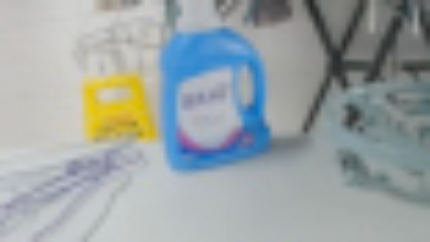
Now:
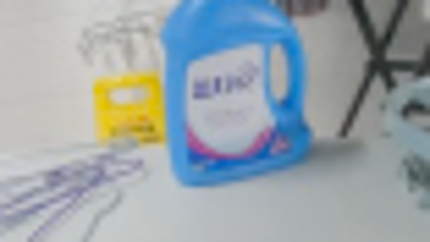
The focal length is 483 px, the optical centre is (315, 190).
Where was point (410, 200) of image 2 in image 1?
[341, 180]
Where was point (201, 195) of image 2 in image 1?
[189, 178]
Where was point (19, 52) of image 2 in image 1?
[9, 54]
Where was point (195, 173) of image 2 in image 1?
[184, 162]
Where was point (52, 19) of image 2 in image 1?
[41, 24]
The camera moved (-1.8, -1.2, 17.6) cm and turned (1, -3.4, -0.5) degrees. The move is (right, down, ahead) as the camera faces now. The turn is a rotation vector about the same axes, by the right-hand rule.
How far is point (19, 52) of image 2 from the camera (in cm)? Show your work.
Match in image 1: (9, 54)
Lens distortion: too large to triangulate
Estimated depth ≈ 149.1 cm
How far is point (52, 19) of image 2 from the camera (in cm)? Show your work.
Match in image 1: (41, 24)
Lens distortion: too large to triangulate
Estimated depth ≈ 145.2 cm
